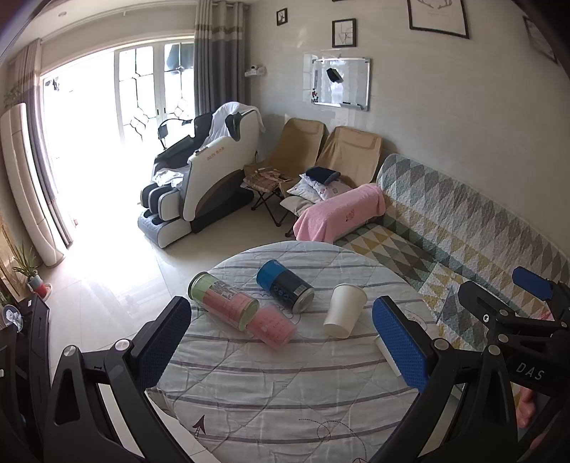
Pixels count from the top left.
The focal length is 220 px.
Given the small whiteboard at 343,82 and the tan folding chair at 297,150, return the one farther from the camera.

the tan folding chair

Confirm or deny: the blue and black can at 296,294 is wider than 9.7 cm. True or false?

false

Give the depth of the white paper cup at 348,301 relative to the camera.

~37.6 cm

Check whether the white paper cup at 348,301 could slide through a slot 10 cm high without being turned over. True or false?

true

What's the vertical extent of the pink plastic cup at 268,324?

~5.6 cm

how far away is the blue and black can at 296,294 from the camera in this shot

~39.6 cm

